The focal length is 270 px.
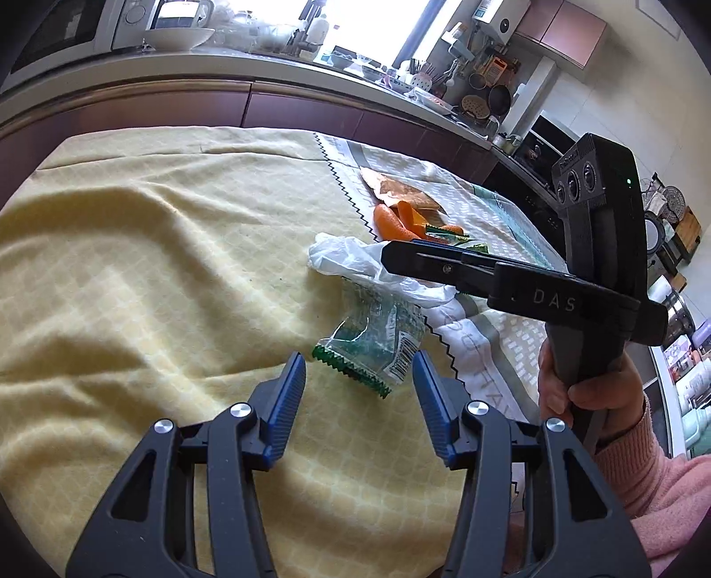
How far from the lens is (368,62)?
39.77 inches

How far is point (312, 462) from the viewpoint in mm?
102

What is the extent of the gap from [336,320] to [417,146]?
38.32 inches

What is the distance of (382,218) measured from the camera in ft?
0.804

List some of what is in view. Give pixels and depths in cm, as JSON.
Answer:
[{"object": "green wrapper", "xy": [371, 344], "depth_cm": 13.7}, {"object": "yellow cloth", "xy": [155, 249], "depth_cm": 13.6}]

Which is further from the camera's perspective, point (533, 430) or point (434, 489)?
point (434, 489)

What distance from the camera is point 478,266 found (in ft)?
0.397

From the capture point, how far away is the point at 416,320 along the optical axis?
160 millimetres

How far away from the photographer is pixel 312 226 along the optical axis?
0.215 metres

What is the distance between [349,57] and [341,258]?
4.317ft

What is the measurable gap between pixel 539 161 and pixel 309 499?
1.726m

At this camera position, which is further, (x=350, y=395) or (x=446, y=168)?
(x=446, y=168)

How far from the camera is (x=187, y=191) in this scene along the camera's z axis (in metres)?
0.174

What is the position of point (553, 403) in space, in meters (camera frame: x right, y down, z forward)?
(0.122, 0.073, 0.125)

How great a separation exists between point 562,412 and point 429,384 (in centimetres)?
11.1

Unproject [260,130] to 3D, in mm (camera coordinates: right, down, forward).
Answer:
(-123, -198, 291)

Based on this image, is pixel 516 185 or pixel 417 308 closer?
pixel 417 308

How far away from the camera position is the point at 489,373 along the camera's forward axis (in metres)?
0.189
